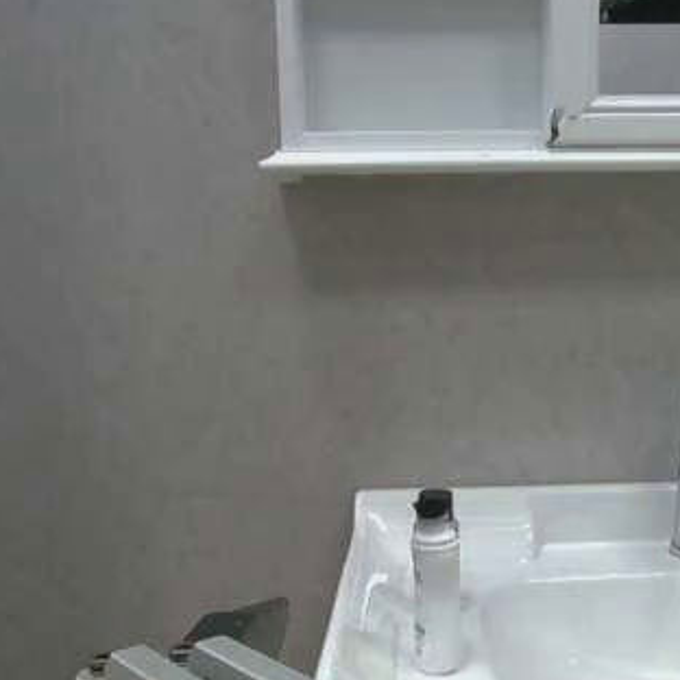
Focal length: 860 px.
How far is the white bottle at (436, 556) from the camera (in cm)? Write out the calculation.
Actual size ~ 15.6 cm
Endpoints: (435, 489), (439, 674)
Size in pixels = sqrt((439 - 435)**2 + (674 - 489)**2) = 185 px
Depth = focal length * actual size / size in pixels = 860 * 15.6 / 185 = 72.5 cm
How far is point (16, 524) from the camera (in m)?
1.046
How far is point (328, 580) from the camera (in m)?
1.064
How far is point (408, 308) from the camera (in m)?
1.010
